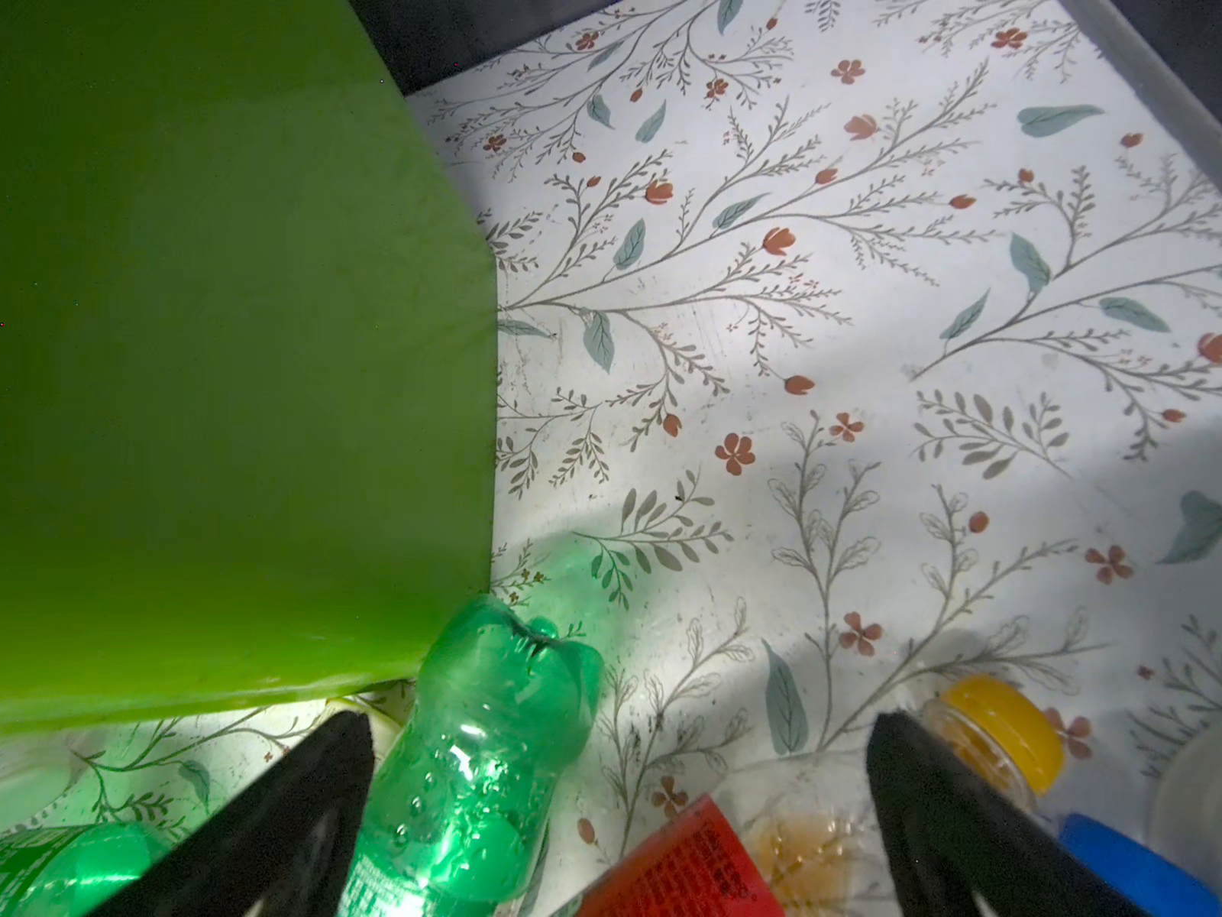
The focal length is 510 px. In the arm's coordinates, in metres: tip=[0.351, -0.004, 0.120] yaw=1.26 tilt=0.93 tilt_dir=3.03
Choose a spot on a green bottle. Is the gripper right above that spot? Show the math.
Green bottle: pixel (485, 754)
Where the gripper would land: (692, 721)
Error right in the image ≈ -0.054 m
Error up in the image ≈ -0.007 m
Image right, in the arm's axes = (cos(yaw), sin(yaw)) = (cos(1.26), sin(1.26)) = (0.306, 0.952)
Image up, in the arm's axes = (-sin(yaw), cos(yaw)) = (-0.952, 0.306)
Move = error right × image right + error up × image up = -0.054 × (0.306, 0.952) + (-0.007) × (-0.952, 0.306) = (-0.010, -0.054) m
New position = tip + move = (0.351, -0.004) + (-0.010, -0.054) = (0.341, -0.058) m
Distance to move = √((-0.010)² + (-0.054)²) = 0.055 m
Lined up (within 0.02 m)? 0.055 ≥ 0.02, so no
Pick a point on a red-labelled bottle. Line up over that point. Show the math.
Red-labelled bottle: pixel (683, 865)
Where the gripper would land: (692, 721)
Error right in the image ≈ 0.005 m
Error up in the image ≈ -0.027 m
Image right, in the arm's axes = (cos(yaw), sin(yaw)) = (cos(1.26), sin(1.26)) = (0.306, 0.952)
Image up, in the arm's axes = (-sin(yaw), cos(yaw)) = (-0.952, 0.306)
Move = error right × image right + error up × image up = 0.005 × (0.306, 0.952) + (-0.027) × (-0.952, 0.306) = (0.027, -0.004) m
New position = tip + move = (0.351, -0.004) + (0.027, -0.004) = (0.378, -0.008) m
Distance to move = √(0.027² + (-0.004)²) = 0.027 m
Lined up already (within 0.02 m)? 0.027 ≥ 0.02, so no
